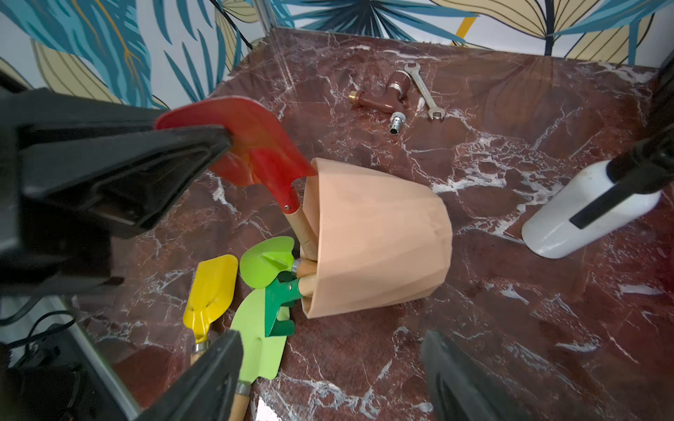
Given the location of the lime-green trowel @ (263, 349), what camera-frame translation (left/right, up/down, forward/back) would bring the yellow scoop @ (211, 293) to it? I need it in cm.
7.3 to the right, then 5.3 down, then 2.6 back
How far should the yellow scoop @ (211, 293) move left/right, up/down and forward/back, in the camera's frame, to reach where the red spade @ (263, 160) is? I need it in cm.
10.6 to the right, then 13.1 up, then 14.2 back
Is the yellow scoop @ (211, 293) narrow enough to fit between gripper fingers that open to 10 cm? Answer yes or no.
Yes
